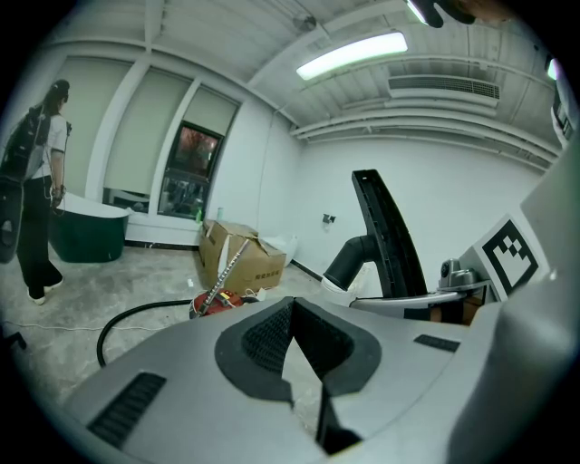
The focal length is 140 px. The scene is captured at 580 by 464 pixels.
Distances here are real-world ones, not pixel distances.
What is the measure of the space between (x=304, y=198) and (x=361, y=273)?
164.9cm

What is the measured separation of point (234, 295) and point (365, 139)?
2.629 meters

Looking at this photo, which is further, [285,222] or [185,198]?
[285,222]

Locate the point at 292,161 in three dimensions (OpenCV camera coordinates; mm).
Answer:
(2, -1371, 2609)

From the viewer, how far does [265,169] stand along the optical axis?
228.9cm

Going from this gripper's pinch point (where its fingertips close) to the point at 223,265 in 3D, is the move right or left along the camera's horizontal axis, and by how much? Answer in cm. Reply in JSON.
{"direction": "left", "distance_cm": 60.4}

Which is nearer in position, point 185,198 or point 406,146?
point 406,146

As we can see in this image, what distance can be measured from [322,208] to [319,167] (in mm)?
815

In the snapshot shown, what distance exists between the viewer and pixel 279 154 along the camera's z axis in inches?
94.16

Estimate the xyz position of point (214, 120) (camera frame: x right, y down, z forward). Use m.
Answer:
(-1.218, -1.697, 1.633)

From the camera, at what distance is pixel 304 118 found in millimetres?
2186

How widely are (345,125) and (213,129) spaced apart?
6.782 ft

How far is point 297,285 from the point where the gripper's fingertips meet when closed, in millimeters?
1885

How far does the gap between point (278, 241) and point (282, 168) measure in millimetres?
1414

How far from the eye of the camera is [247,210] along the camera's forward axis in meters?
2.286

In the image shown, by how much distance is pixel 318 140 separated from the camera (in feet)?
7.899

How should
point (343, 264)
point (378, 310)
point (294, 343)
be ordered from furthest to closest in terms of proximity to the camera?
point (294, 343) > point (343, 264) > point (378, 310)

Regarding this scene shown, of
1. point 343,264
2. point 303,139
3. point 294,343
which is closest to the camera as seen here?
point 343,264

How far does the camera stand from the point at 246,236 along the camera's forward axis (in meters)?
1.209

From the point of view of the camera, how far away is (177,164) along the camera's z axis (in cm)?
156.1

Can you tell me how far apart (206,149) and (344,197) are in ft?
7.636

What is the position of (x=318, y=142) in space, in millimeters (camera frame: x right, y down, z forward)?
(528, -1735, 2448)

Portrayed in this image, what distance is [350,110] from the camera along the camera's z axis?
163.5cm

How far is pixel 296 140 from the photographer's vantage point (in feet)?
8.350

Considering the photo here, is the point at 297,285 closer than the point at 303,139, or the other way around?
the point at 297,285

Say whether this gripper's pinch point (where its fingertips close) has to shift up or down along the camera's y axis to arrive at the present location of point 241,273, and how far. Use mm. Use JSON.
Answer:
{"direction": "down", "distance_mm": 368}

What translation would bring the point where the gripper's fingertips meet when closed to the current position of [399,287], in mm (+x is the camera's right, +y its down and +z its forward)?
(106, 9, 8)
